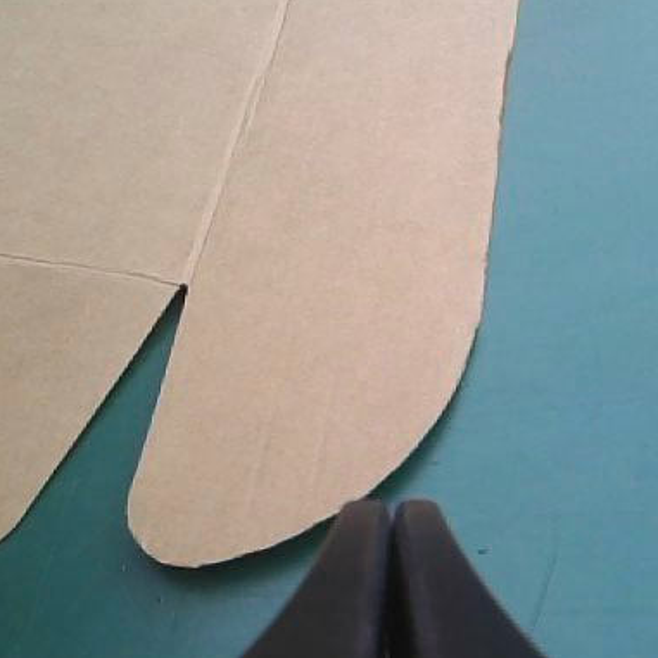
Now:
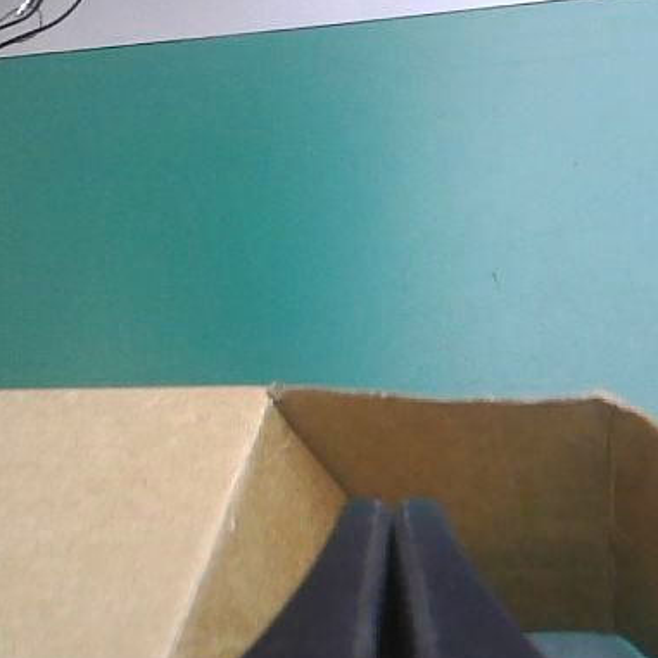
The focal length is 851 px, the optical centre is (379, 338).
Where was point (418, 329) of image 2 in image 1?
out of view
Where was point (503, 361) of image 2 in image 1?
out of view
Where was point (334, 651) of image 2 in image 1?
on the gripper
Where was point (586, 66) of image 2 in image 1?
out of view
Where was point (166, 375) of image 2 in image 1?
out of view
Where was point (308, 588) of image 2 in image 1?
on the gripper
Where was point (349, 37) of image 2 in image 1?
out of view
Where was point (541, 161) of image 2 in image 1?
out of view
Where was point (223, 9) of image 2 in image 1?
out of view
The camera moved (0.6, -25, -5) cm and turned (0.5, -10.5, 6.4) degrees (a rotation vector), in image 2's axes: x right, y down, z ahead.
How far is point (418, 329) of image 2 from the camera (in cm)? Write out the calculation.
Match in image 1: out of view, so can't triangulate
Depth ≈ 46.7 cm
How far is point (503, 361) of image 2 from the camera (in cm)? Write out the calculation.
Match in image 1: out of view, so can't triangulate
Depth ≈ 44.7 cm
